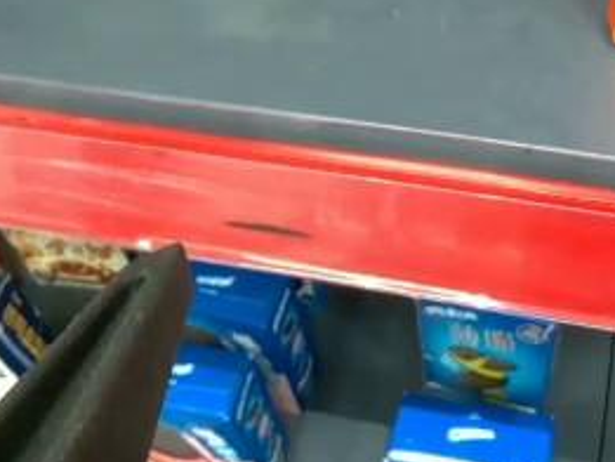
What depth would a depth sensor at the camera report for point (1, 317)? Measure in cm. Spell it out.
fifty-seven centimetres
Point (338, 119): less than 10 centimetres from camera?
no
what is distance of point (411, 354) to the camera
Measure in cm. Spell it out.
sixty-four centimetres
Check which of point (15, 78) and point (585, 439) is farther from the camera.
point (585, 439)
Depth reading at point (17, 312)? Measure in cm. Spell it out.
fifty-nine centimetres
